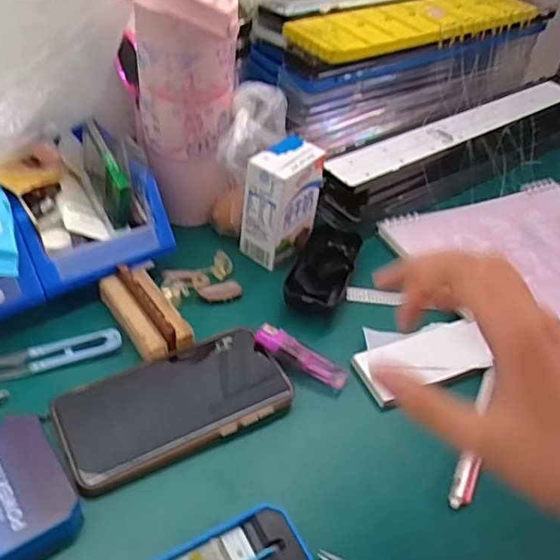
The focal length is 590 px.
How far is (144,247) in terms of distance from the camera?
1.722 feet

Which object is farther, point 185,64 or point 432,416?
point 185,64

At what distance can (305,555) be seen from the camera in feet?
1.185

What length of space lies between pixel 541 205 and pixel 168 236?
17.43 inches

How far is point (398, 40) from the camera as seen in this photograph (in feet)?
2.059

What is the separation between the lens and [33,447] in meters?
0.387

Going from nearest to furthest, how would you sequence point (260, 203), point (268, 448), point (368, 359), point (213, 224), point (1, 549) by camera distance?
point (1, 549)
point (268, 448)
point (368, 359)
point (260, 203)
point (213, 224)

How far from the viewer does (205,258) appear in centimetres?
58.4

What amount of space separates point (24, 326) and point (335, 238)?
0.300m

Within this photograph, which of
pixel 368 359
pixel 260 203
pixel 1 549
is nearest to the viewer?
pixel 1 549

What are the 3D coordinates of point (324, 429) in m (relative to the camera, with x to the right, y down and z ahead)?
(0.034, 0.112, 0.444)

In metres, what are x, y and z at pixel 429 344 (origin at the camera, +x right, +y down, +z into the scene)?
(0.115, 0.050, 0.455)

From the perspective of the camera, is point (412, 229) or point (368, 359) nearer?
point (368, 359)

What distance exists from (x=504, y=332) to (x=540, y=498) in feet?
0.245

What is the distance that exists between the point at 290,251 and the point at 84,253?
0.195 metres

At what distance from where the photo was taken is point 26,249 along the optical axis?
46.9 centimetres

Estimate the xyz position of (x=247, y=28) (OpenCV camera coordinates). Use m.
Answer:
(-0.034, -0.259, 0.604)

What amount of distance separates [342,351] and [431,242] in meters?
0.181

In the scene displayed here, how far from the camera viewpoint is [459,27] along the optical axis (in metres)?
0.697

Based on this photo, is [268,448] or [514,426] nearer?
[514,426]

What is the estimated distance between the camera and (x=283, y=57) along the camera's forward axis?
2.159 ft

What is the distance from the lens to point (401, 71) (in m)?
0.699
